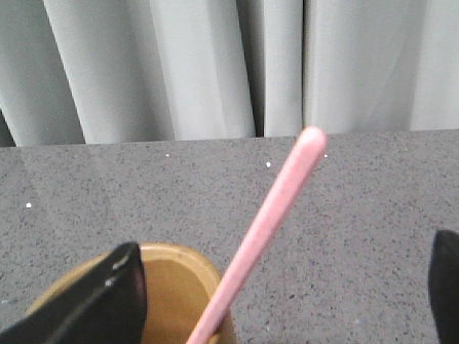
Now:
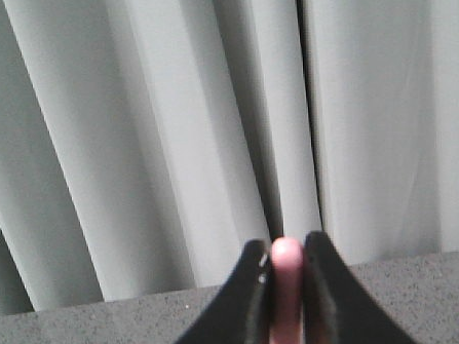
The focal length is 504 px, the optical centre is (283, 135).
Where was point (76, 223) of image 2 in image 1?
[59, 66]
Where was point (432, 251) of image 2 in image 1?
[402, 127]
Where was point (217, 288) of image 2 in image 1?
[196, 142]
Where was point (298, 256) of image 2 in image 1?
moved
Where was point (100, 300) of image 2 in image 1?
[81, 142]
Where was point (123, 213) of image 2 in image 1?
[108, 61]
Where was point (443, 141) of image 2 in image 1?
[431, 24]
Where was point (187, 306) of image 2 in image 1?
[167, 155]
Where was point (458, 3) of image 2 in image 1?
out of view
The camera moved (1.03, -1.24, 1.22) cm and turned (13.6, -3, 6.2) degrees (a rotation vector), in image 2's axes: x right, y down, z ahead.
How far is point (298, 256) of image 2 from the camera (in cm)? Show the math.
In image 1: it moved, so can't triangulate
Depth ≈ 10.5 cm
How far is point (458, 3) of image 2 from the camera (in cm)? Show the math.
In image 1: out of view, so can't triangulate
Depth ≈ 44.9 cm
